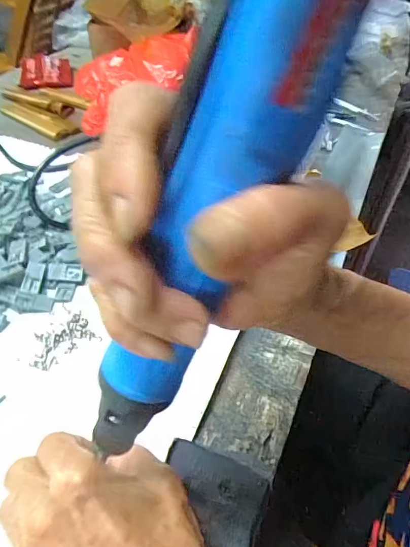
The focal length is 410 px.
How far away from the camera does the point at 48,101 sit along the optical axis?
1.936 feet

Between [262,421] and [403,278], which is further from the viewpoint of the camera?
[403,278]

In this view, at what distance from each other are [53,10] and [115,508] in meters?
1.610

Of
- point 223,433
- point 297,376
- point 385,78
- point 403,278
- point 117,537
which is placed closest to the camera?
point 117,537

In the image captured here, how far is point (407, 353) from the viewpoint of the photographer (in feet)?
0.713

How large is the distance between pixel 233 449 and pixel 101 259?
178mm

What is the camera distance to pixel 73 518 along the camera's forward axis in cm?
15.6

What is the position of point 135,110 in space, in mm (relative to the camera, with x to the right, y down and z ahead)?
(-19, -44, 110)

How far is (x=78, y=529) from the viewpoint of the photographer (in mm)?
156

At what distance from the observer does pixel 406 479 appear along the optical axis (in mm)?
279

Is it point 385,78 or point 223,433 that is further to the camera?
point 385,78

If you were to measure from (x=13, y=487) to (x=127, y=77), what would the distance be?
51.8 centimetres

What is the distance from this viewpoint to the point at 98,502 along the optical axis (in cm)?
15.9

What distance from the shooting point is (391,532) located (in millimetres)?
256

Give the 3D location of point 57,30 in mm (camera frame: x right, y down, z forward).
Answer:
(-318, -522, 872)

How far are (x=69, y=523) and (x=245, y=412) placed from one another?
12.9cm

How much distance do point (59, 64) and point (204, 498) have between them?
2.385 feet

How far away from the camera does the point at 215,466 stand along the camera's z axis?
226mm

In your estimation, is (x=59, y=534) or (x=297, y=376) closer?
(x=59, y=534)

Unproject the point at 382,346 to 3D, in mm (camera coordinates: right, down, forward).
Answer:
(93, 39, 214)

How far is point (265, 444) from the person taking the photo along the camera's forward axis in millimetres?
244

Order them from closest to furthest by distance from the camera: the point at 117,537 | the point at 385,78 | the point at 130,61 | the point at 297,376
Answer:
the point at 117,537 → the point at 297,376 → the point at 130,61 → the point at 385,78

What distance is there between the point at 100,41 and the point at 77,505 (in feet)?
2.566
